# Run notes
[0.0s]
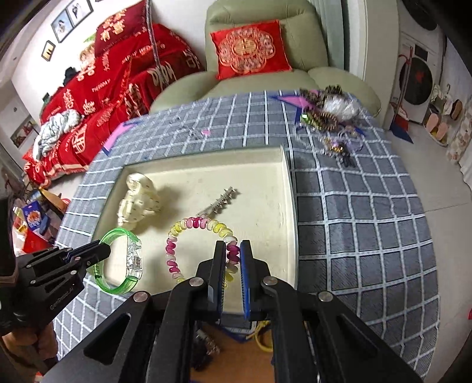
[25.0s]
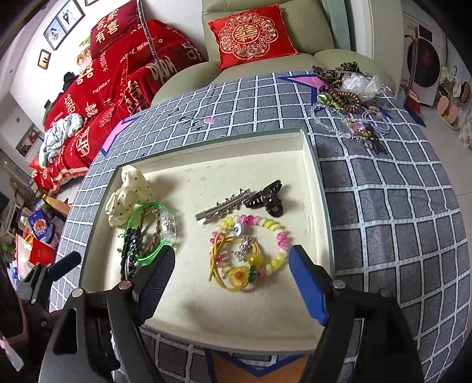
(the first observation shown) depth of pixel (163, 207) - 262 mm.
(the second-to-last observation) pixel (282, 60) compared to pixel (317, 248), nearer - Pixel (317, 248).
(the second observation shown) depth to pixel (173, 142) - 298 mm.
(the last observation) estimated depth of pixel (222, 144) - 212 mm.
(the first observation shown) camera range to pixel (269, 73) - 736 mm.
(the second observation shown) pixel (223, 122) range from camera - 281 mm.
